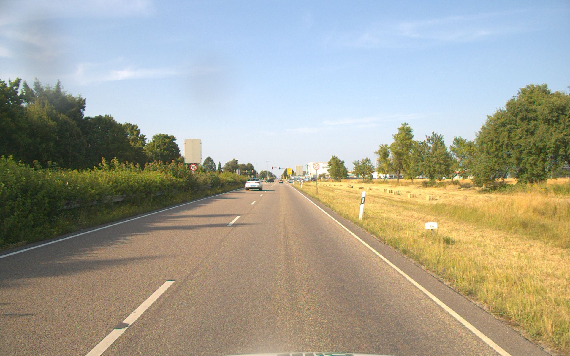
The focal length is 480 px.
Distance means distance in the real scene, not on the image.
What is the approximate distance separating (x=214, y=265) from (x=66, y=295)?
2.69m

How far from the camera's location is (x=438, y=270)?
828 cm

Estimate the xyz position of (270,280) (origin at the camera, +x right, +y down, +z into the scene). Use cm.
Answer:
(-29, 151, 721)

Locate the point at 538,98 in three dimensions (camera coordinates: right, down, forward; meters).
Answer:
(23.53, -6.93, 45.40)

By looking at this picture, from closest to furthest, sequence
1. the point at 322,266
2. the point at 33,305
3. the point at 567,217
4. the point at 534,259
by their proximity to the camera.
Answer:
the point at 33,305
the point at 322,266
the point at 534,259
the point at 567,217

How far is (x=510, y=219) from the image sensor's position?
1590 centimetres

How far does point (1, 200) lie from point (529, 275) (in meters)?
10.7

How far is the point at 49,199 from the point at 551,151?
134ft

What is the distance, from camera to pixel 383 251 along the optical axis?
33.0ft

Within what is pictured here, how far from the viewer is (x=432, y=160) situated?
65.9 m

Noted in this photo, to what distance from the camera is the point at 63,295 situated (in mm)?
6131

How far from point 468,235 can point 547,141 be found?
107 ft

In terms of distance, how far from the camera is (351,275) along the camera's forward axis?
7.55m

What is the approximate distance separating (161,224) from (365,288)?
10.1m

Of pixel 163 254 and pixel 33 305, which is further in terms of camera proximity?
pixel 163 254

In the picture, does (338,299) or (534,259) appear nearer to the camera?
(338,299)

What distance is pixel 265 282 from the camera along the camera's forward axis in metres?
6.91

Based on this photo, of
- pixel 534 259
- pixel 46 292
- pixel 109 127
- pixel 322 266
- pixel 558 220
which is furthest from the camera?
pixel 109 127

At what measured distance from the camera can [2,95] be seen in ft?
137

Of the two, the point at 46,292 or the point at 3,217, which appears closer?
the point at 46,292

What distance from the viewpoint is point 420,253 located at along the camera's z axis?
32.5 feet

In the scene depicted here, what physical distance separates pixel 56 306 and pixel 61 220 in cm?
863

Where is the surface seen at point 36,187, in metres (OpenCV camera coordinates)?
(-6.43, 0.30, 12.19)
